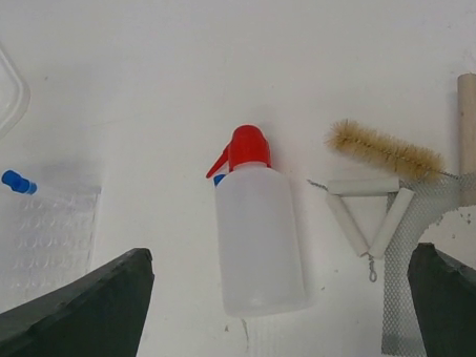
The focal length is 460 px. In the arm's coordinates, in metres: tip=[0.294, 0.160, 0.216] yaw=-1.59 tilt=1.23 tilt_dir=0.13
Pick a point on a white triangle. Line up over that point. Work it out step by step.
White triangle: pixel (367, 213)
Going straight down, the gripper lands at: (386, 307)
Gap right in the picture: about -0.010 m
Gap up in the picture: about 0.071 m
Picture right, in the arm's axes = (cos(yaw), sin(yaw)) = (cos(-1.59), sin(-1.59)) = (-0.019, -1.000)
Picture up, in the arm's axes = (-sin(yaw), cos(yaw)) = (1.000, -0.019)
Move = gap right * picture right + gap up * picture up = -0.010 * (-0.019, -1.000) + 0.071 * (1.000, -0.019) = (0.071, 0.009) m
New position = tip + move = (0.294, 0.160) + (0.071, 0.009) = (0.365, 0.169) m
Length of the move = sqrt(0.071^2 + 0.009^2) = 0.072 m
Lined up already (within 0.02 m)? 0.072 >= 0.02, so no
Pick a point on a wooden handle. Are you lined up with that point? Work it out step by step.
Wooden handle: pixel (469, 119)
Going straight down, the gripper lands at: (386, 307)
Gap right in the picture: about 0.070 m
Gap up in the picture: about 0.122 m
Picture right, in the arm's axes = (cos(yaw), sin(yaw)) = (cos(-1.59), sin(-1.59)) = (-0.019, -1.000)
Picture up, in the arm's axes = (-sin(yaw), cos(yaw)) = (1.000, -0.019)
Move = gap right * picture right + gap up * picture up = 0.070 * (-0.019, -1.000) + 0.122 * (1.000, -0.019) = (0.121, -0.072) m
New position = tip + move = (0.294, 0.160) + (0.121, -0.072) = (0.415, 0.088) m
Length of the move = sqrt(0.121^2 + (-0.072)^2) = 0.141 m
Lined up (within 0.02 m)? 0.141 >= 0.02, so no
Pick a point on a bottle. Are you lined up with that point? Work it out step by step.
Bottle: pixel (259, 239)
Going straight down, the gripper lands at: (386, 307)
Gap right in the picture: about -0.079 m
Gap up in the picture: about 0.045 m
Picture right, in the arm's axes = (cos(yaw), sin(yaw)) = (cos(-1.59), sin(-1.59)) = (-0.019, -1.000)
Picture up, in the arm's axes = (-sin(yaw), cos(yaw)) = (1.000, -0.019)
Move = gap right * picture right + gap up * picture up = -0.079 * (-0.019, -1.000) + 0.045 * (1.000, -0.019) = (0.047, 0.078) m
New position = tip + move = (0.294, 0.160) + (0.047, 0.078) = (0.341, 0.238) m
Length of the move = sqrt(0.047^2 + 0.078^2) = 0.091 m
Lined up (within 0.02 m)? 0.091 >= 0.02, so no
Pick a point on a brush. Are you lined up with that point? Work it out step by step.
Brush: pixel (385, 150)
Going straight down, the gripper lands at: (386, 307)
Gap right in the picture: about 0.009 m
Gap up in the picture: about 0.114 m
Picture right, in the arm's axes = (cos(yaw), sin(yaw)) = (cos(-1.59), sin(-1.59)) = (-0.019, -1.000)
Picture up, in the arm's axes = (-sin(yaw), cos(yaw)) = (1.000, -0.019)
Move = gap right * picture right + gap up * picture up = 0.009 * (-0.019, -1.000) + 0.114 * (1.000, -0.019) = (0.114, -0.011) m
New position = tip + move = (0.294, 0.160) + (0.114, -0.011) = (0.408, 0.149) m
Length of the move = sqrt(0.114^2 + (-0.011)^2) = 0.115 m
Lined up (within 0.02 m)? 0.115 >= 0.02, so no
